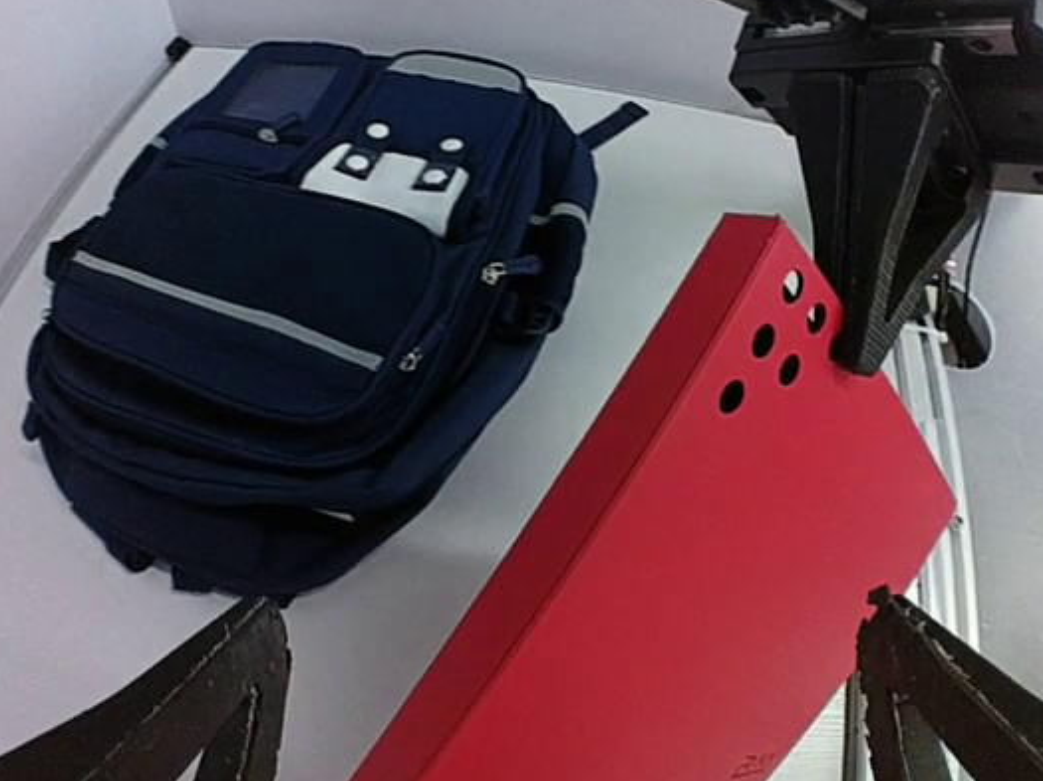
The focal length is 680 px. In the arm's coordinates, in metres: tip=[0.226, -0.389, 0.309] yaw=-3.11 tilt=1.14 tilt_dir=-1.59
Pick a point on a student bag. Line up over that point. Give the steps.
Student bag: pixel (300, 309)
Spot straight below the gripper: (557, 683)
Error right in the image ≈ -0.139 m
Error up in the image ≈ 0.201 m
Image right, in the arm's axes = (cos(yaw), sin(yaw)) = (cos(-3.11), sin(-3.11)) = (-1.000, -0.032)
Image up, in the arm's axes = (-sin(yaw), cos(yaw)) = (0.032, -1.000)
Move = error right * image right + error up * image up = -0.139 * (-1.000, -0.032) + 0.201 * (0.032, -1.000) = (0.145, -0.197) m
Target = tip + move = (0.226, -0.389) + (0.145, -0.197) = (0.371, -0.586) m
Distance to move = sqrt(0.145^2 + (-0.197)^2) = 0.245 m
Lined up before moving (within 0.02 m)? 0.245 >= 0.02, so no
